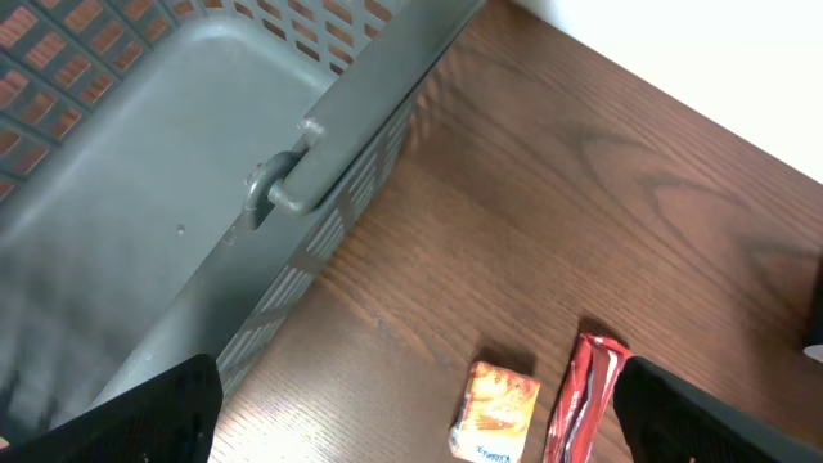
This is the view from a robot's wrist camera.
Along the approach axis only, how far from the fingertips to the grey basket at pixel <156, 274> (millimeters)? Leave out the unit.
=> 230
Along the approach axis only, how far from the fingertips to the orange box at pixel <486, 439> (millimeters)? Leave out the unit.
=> 147
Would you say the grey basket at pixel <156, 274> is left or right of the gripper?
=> left
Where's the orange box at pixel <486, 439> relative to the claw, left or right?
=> right
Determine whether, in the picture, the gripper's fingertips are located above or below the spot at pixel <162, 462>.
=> above
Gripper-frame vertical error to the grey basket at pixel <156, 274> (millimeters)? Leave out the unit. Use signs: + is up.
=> -115
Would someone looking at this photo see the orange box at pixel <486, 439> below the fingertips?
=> yes
